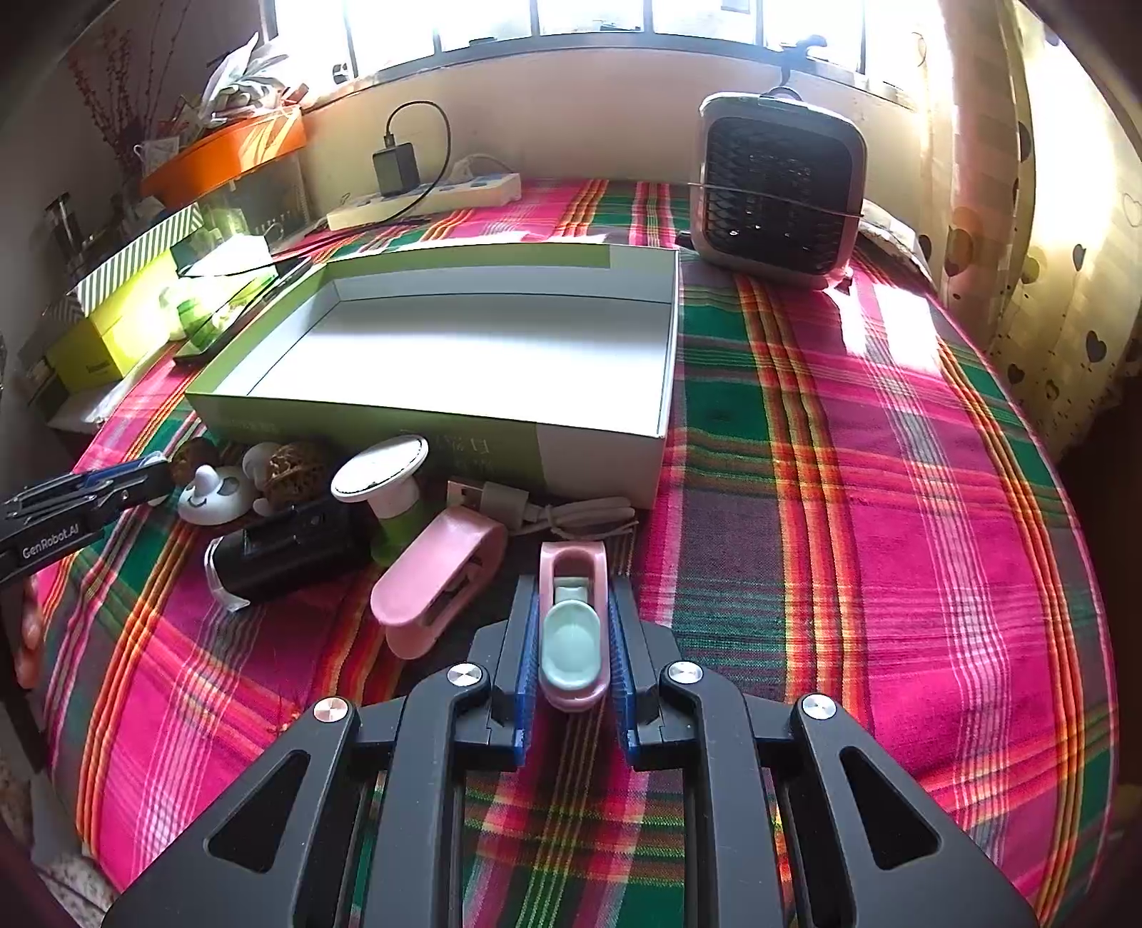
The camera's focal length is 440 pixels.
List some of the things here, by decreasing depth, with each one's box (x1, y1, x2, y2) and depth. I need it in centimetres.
black power adapter: [373, 133, 421, 196], 40.6 cm
white power strip: [327, 173, 521, 231], 39.5 cm
portable heater: [691, 93, 867, 290], 20.7 cm
green cardboard box: [186, 243, 679, 508], 20.1 cm
white usb cable: [448, 479, 637, 540], 14.0 cm
brown ball: [263, 441, 331, 510], 13.9 cm
black cylinder: [206, 495, 375, 609], 12.6 cm
pink plastic clip: [370, 507, 507, 660], 11.8 cm
pink plastic clip: [539, 541, 610, 712], 11.6 cm

